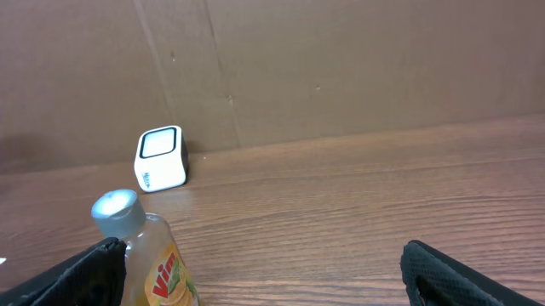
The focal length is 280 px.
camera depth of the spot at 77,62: 24.5 inches
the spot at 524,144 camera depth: 17.9 inches
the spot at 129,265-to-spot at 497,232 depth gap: 4.3 inches
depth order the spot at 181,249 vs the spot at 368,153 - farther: the spot at 368,153
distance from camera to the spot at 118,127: 26.8 inches
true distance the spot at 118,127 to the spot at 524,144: 32.8 inches
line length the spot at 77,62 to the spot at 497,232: 32.2 inches
